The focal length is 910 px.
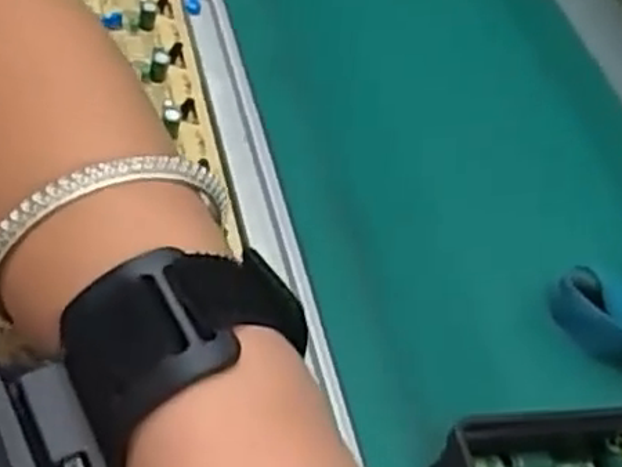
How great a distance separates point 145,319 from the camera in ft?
0.65

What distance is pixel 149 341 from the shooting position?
0.646 ft

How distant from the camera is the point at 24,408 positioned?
0.688 ft

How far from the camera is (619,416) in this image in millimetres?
309

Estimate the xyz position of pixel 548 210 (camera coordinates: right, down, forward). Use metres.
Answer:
(0.128, -0.014, 0.514)

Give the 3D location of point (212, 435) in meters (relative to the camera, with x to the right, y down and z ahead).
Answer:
(-0.021, 0.040, 0.190)

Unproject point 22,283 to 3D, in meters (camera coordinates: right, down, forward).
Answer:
(-0.075, 0.013, 0.234)

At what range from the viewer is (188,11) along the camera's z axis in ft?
1.44

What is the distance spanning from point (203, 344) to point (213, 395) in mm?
11

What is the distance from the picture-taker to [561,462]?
311mm

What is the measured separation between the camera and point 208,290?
0.693ft

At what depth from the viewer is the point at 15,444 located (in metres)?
0.21

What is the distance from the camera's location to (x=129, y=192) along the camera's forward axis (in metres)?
0.23
